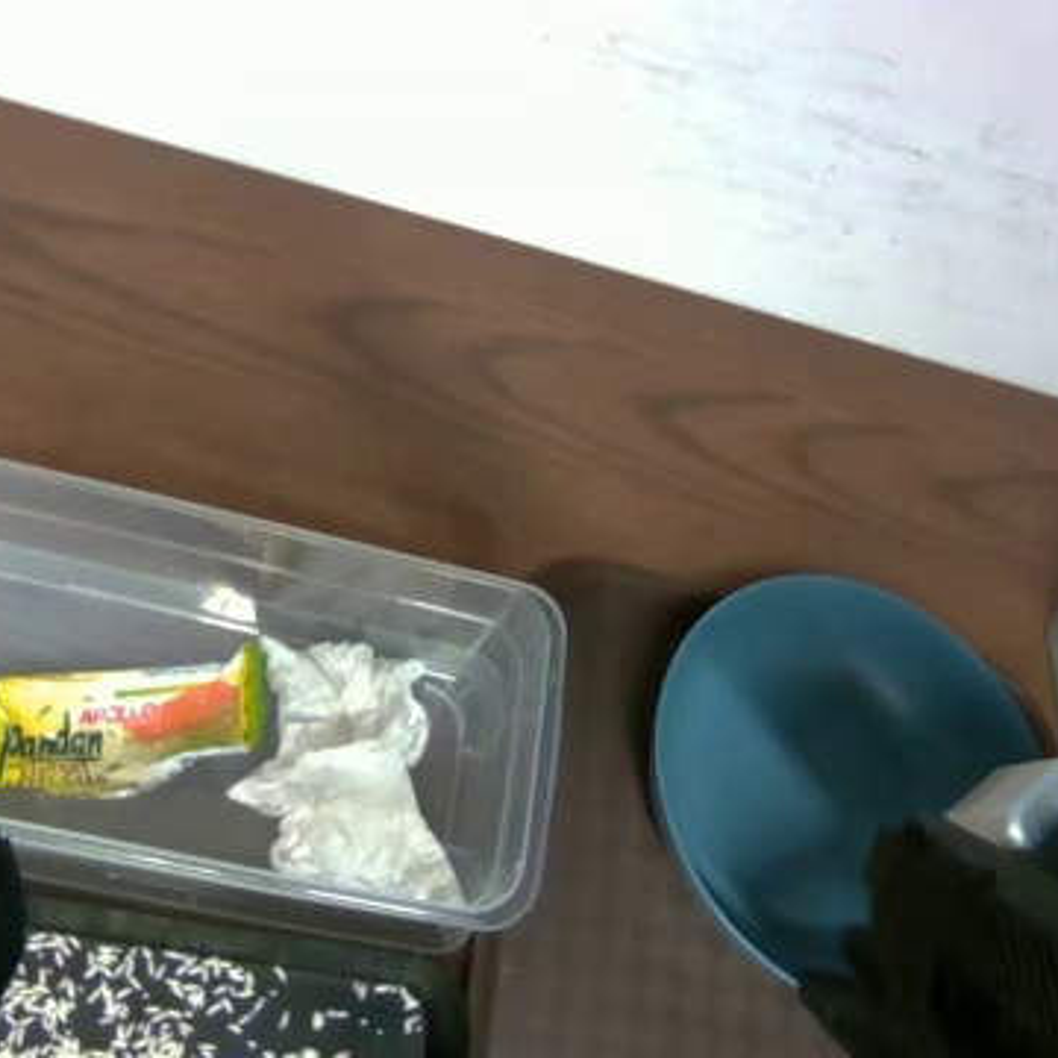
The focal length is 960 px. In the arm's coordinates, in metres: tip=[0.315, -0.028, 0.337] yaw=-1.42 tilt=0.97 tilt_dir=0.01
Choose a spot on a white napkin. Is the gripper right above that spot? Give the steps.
White napkin: at (357, 839)
Going straight down, the gripper lands at: (248, 1004)
Error right in the image ~ 0.036 m
Error up in the image ~ 0.062 m
Image right, in the arm's axes = (cos(yaw), sin(yaw)) = (cos(-1.42), sin(-1.42)) = (0.150, -0.989)
Image up, in the arm's axes = (-sin(yaw), cos(yaw)) = (0.989, 0.150)
Move = error right * image right + error up * image up = 0.036 * (0.150, -0.989) + 0.062 * (0.989, 0.150) = (0.067, -0.026) m
Target = tip + move = (0.315, -0.028) + (0.067, -0.026) = (0.382, -0.054) m
Length of the move = sqrt(0.067**2 + (-0.026)**2) = 0.072 m
Lined up (within 0.02 m)? 0.072 >= 0.02, so no
